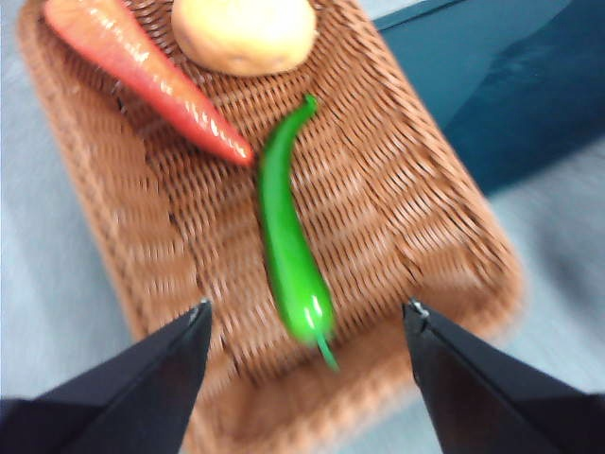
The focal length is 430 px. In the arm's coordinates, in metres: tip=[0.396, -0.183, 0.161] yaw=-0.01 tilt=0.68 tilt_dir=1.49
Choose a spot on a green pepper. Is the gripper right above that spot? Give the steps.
Green pepper: pixel (288, 237)
Where the gripper would land: (299, 337)
Gap right in the picture: about -0.007 m
Gap up in the picture: about 0.055 m
Picture right, in the arm's axes = (cos(yaw), sin(yaw)) = (cos(-0.01), sin(-0.01)) = (1.000, -0.010)
Picture up, in the arm's axes = (-sin(yaw), cos(yaw)) = (0.010, 1.000)
Move = gap right * picture right + gap up * picture up = -0.007 * (1.000, -0.010) + 0.055 * (0.010, 1.000) = (-0.006, 0.055) m
New position = tip + move = (0.396, -0.183) + (-0.006, 0.055) = (0.390, -0.128) m
Length of the move = sqrt((-0.006)^2 + 0.055^2) = 0.055 m
Lined up (within 0.02 m)? 0.055 >= 0.02, so no
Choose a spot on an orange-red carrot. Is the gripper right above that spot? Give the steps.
Orange-red carrot: pixel (142, 71)
Where the gripper would land: (299, 337)
Gap right in the picture: about -0.092 m
Gap up in the picture: about 0.149 m
Picture right, in the arm's axes = (cos(yaw), sin(yaw)) = (cos(-0.01), sin(-0.01)) = (1.000, -0.010)
Picture up, in the arm's axes = (-sin(yaw), cos(yaw)) = (0.010, 1.000)
Move = gap right * picture right + gap up * picture up = -0.092 * (1.000, -0.010) + 0.149 * (0.010, 1.000) = (-0.091, 0.150) m
New position = tip + move = (0.396, -0.183) + (-0.091, 0.150) = (0.305, -0.033) m
Length of the move = sqrt((-0.091)^2 + 0.150^2) = 0.175 m
Lined up (within 0.02 m)? 0.175 >= 0.02, so no
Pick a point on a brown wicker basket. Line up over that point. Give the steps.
Brown wicker basket: pixel (406, 218)
Where the gripper would land: (299, 337)
Gap right in the picture: about 0.068 m
Gap up in the picture: about 0.075 m
Picture right, in the arm's axes = (cos(yaw), sin(yaw)) = (cos(-0.01), sin(-0.01)) = (1.000, -0.010)
Picture up, in the arm's axes = (-sin(yaw), cos(yaw)) = (0.010, 1.000)
Move = gap right * picture right + gap up * picture up = 0.068 * (1.000, -0.010) + 0.075 * (0.010, 1.000) = (0.069, 0.074) m
New position = tip + move = (0.396, -0.183) + (0.069, 0.074) = (0.465, -0.109) m
Length of the move = sqrt(0.069^2 + 0.074^2) = 0.101 m
Lined up before moving (within 0.02 m)? 0.101 >= 0.02, so no
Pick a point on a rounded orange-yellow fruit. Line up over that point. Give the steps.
Rounded orange-yellow fruit: pixel (243, 34)
Where the gripper would land: (299, 337)
Gap right in the picture: about -0.035 m
Gap up in the picture: about 0.176 m
Picture right, in the arm's axes = (cos(yaw), sin(yaw)) = (cos(-0.01), sin(-0.01)) = (1.000, -0.010)
Picture up, in the arm's axes = (-sin(yaw), cos(yaw)) = (0.010, 1.000)
Move = gap right * picture right + gap up * picture up = -0.035 * (1.000, -0.010) + 0.176 * (0.010, 1.000) = (-0.033, 0.176) m
New position = tip + move = (0.396, -0.183) + (-0.033, 0.176) = (0.363, -0.007) m
Length of the move = sqrt((-0.033)^2 + 0.176^2) = 0.179 m
Lined up before moving (within 0.02 m)? 0.179 >= 0.02, so no
